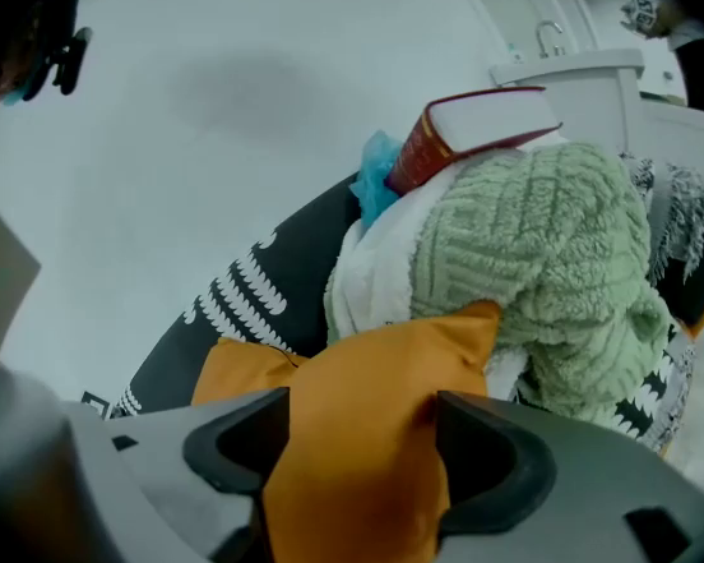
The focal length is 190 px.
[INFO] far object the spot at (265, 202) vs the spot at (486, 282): spot at (265, 202)
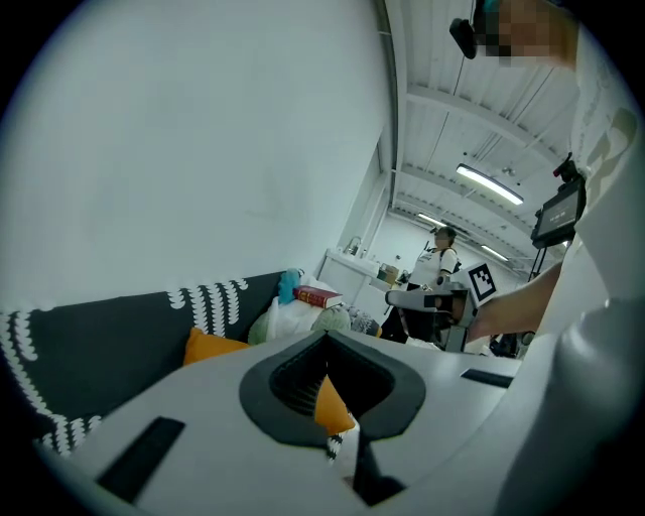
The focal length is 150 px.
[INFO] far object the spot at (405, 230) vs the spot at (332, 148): spot at (405, 230)
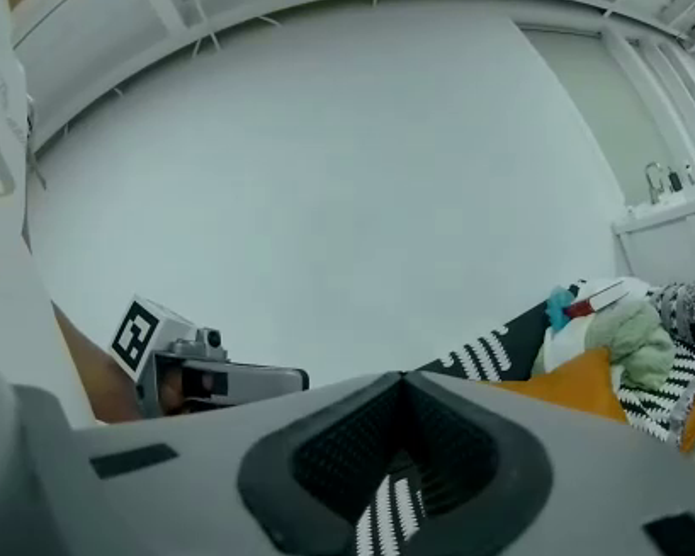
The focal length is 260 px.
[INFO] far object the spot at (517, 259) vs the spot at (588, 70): spot at (588, 70)
